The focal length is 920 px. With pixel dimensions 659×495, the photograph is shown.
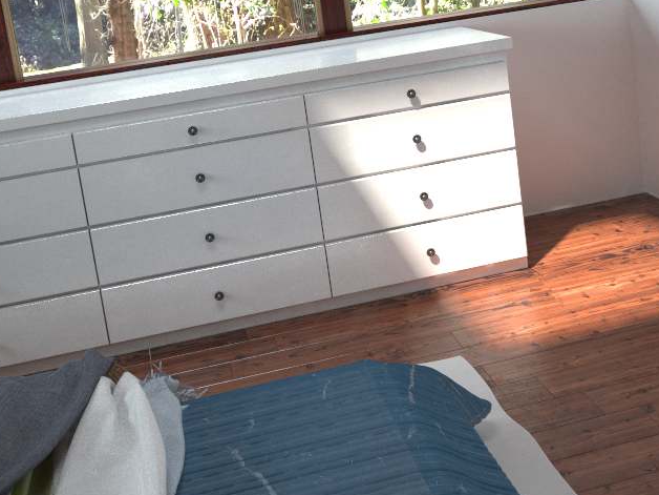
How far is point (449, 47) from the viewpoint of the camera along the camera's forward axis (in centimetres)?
317

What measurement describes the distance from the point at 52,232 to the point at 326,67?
3.49 feet

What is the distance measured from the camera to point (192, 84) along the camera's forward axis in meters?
3.13

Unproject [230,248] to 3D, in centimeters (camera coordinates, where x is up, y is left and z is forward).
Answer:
(0, 34, 323)

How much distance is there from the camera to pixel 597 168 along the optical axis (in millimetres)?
4067

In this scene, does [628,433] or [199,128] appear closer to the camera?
[628,433]

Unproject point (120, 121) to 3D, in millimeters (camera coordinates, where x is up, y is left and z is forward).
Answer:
(418, 699, 3049)

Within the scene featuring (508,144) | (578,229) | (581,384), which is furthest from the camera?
(578,229)

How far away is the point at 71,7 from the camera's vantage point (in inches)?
140

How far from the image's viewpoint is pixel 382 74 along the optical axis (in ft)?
10.4

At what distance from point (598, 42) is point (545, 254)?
101 cm

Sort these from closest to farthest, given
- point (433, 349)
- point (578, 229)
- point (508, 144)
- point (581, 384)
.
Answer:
point (581, 384) < point (433, 349) < point (508, 144) < point (578, 229)

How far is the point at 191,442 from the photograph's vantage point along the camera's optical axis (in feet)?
6.77

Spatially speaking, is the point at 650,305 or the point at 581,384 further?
the point at 650,305

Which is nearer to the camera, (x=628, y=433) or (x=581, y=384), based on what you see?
(x=628, y=433)

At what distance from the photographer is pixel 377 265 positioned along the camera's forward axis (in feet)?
11.0

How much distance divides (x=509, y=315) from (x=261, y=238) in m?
0.88

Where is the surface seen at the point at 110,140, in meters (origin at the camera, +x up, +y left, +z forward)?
(0.35, 0.73, 3.04)

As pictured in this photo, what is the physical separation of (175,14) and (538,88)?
5.19 feet

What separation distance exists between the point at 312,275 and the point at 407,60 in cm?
83

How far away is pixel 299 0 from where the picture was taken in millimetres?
3719

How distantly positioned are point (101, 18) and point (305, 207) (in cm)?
119

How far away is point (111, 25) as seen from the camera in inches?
142
